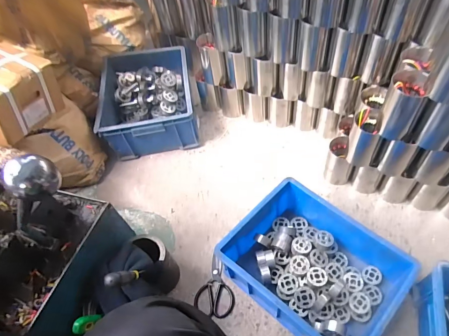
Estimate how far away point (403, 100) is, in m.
0.701
